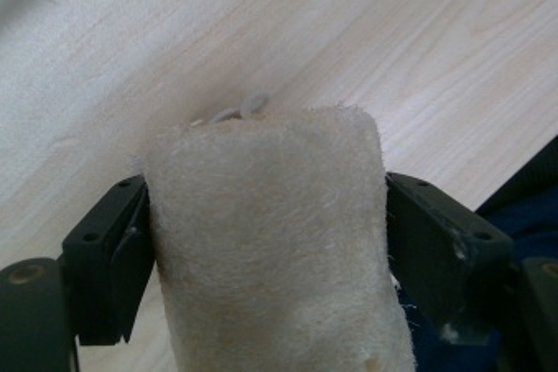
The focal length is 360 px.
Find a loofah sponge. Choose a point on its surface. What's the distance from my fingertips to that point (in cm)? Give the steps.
Where the fingertips would meet: pixel (267, 195), depth: about 11.2 cm
Loofah sponge: pixel (267, 185), depth: about 7.3 cm
Ahead = object depth - fingertip depth = 7.3 - 11.2 = -3.9 cm
Right of the fingertips: about -0.4 cm
Down from the fingertips: about -0.4 cm
Distance = sqrt(ahead^2 + right^2 + down^2) = sqrt((-3.9)^2 + (-0.4)^2 + (-0.4)^2) = 3.9 cm
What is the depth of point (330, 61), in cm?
13.2
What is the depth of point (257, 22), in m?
0.12
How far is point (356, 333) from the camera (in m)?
0.07
